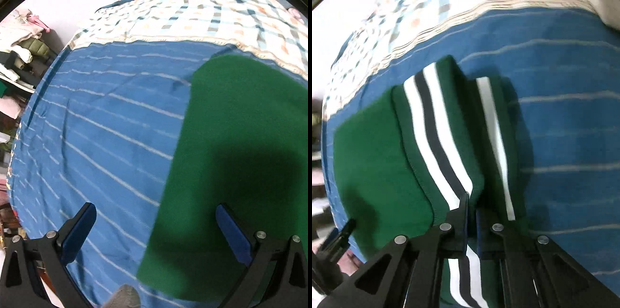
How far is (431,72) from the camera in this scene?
0.110m

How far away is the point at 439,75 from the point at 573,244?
0.644ft

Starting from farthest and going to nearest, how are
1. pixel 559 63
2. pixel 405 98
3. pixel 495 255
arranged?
pixel 405 98
pixel 559 63
pixel 495 255

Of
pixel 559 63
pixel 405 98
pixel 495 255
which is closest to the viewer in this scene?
pixel 495 255

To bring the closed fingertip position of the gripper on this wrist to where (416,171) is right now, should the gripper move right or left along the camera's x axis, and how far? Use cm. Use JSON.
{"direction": "left", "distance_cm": 5.7}

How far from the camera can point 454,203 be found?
0.409ft

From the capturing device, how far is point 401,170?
14.8cm

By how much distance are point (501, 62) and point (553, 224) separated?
16.0 centimetres

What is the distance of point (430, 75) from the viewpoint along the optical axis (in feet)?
0.366

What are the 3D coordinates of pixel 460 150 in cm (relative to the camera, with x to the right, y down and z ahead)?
(-0.4, -0.3, 11.0)

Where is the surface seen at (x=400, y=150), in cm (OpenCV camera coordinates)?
(-7.0, -0.4, 14.6)

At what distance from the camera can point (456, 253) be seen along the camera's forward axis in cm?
6.2

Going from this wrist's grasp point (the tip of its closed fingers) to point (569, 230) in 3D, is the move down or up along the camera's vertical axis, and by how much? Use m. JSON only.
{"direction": "down", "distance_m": 0.026}

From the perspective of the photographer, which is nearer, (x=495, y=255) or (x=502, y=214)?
(x=495, y=255)

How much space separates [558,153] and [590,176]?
3.6 centimetres

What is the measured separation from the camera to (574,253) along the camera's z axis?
0.287 feet

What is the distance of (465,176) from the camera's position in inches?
4.38

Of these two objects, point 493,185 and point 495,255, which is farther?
point 493,185

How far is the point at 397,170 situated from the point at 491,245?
0.415ft

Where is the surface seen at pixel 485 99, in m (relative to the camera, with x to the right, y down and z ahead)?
(0.015, -0.044, 0.112)

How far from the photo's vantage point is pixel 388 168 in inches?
5.97

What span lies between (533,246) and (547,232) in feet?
0.203

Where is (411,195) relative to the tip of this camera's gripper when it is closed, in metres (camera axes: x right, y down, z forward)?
(-0.067, 0.003, 0.021)

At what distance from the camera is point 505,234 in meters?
0.070

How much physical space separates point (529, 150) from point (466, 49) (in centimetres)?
13.6

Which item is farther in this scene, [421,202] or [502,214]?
[421,202]

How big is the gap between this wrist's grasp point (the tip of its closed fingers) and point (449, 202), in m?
0.022
